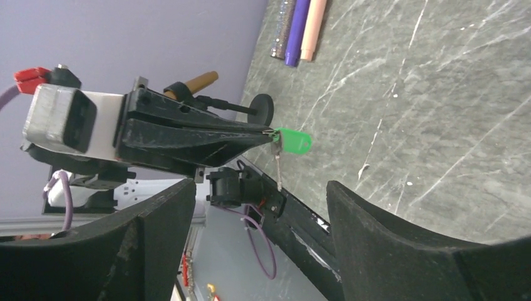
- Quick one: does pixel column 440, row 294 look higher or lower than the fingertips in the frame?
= lower
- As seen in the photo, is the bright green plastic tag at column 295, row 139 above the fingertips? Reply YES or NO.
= YES
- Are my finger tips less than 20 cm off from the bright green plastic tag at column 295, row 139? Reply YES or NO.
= YES
